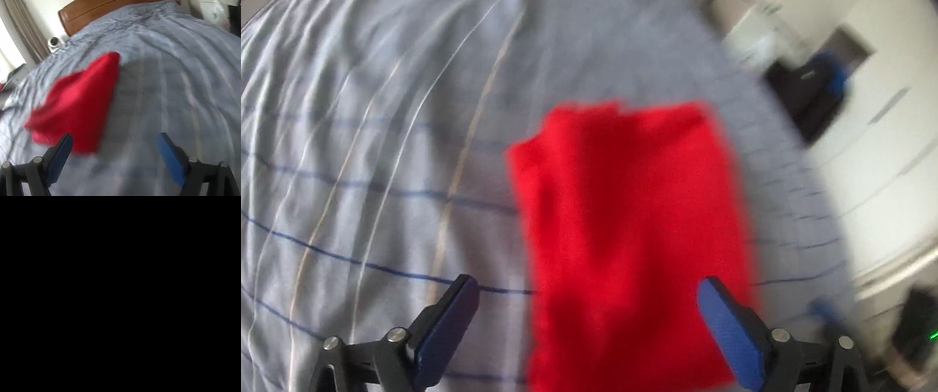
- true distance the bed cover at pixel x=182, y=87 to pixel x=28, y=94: 63.4 cm
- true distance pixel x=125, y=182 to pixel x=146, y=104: 12.9 cm
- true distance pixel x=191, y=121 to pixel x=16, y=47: 257.4 cm
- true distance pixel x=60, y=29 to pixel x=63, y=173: 223.3 cm
